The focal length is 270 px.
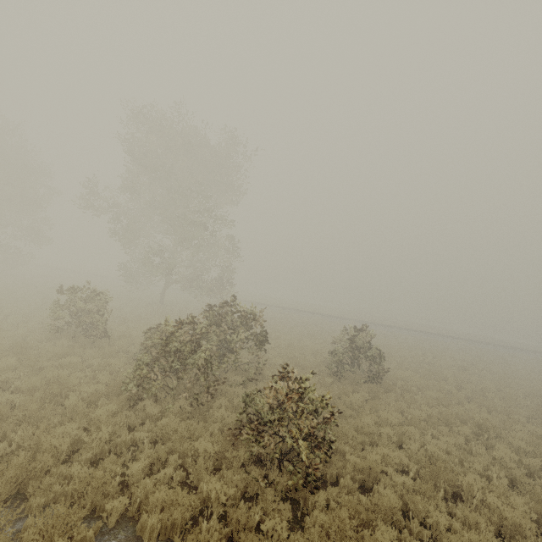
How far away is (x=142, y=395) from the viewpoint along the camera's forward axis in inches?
359

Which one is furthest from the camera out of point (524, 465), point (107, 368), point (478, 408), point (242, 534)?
point (478, 408)

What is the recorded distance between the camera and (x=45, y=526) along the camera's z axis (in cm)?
419

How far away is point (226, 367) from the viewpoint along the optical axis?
11688 millimetres

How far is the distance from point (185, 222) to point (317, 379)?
1538 cm

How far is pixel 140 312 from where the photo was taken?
22.9m

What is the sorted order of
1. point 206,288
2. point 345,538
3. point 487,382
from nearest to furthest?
point 345,538
point 487,382
point 206,288

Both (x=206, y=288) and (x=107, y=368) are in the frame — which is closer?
(x=107, y=368)

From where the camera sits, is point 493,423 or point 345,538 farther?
point 493,423

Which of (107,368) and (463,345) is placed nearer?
(107,368)

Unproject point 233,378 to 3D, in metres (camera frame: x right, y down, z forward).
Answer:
(-1.54, 4.42, 11.09)

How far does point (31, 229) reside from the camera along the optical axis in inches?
1146

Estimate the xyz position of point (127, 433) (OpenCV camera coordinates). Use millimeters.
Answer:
(-3582, 4046, 6762)

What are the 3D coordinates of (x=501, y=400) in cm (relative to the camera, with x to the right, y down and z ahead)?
(1187, 669, 1394)

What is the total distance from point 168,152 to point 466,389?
27.0 metres

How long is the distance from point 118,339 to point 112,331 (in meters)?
1.12

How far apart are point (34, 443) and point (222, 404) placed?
15.6 ft

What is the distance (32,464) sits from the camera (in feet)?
17.2

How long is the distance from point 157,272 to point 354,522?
67.8ft

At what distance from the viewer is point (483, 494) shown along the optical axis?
22.9 feet

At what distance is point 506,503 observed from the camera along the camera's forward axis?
650 cm

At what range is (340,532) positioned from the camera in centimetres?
502
